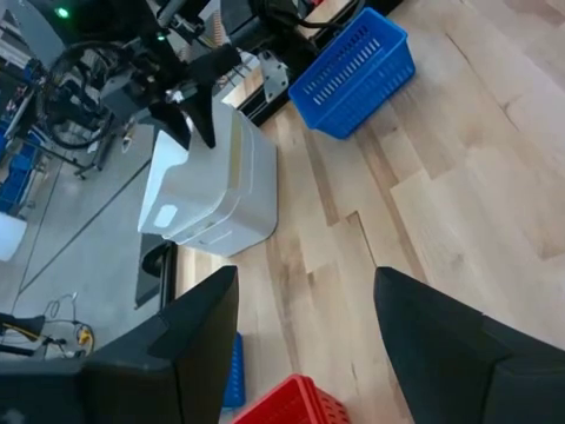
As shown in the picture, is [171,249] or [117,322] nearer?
[171,249]

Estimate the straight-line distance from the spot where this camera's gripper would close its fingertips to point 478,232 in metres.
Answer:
0.290

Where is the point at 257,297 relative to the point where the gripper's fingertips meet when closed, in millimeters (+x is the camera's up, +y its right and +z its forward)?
(-95, -42, 403)

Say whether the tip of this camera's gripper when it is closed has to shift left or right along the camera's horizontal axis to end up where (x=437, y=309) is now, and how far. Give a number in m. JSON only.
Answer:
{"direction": "right", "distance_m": 0.024}

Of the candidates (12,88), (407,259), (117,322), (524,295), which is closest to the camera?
(524,295)

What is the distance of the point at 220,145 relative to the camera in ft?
1.667

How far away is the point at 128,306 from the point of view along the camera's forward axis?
8.266 feet

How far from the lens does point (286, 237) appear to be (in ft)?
1.705

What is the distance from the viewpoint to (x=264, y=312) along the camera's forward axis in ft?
1.614

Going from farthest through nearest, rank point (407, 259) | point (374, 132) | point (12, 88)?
point (12, 88), point (374, 132), point (407, 259)

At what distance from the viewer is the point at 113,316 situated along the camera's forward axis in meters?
2.604

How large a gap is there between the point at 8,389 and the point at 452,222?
0.382 m

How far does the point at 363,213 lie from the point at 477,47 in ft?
0.733

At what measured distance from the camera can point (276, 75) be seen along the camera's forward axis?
674mm

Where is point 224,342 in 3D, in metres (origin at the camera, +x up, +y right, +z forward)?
(-0.029, -0.013, 0.085)

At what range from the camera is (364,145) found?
1.602 ft

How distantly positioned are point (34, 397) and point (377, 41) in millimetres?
577

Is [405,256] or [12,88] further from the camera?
[12,88]

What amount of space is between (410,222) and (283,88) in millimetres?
351

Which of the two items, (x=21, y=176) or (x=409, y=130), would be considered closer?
(x=409, y=130)

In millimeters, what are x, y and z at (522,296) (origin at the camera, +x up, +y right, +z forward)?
(-66, 189, 303)

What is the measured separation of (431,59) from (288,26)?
214 mm

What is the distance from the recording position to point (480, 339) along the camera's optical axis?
0.065 metres

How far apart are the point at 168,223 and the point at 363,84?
0.302m

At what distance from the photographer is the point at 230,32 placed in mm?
559

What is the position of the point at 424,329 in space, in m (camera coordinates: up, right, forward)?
(-0.024, 0.029, 0.078)

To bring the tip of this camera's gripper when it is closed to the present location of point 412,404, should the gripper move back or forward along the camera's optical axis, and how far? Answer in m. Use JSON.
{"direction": "back", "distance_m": 0.025}
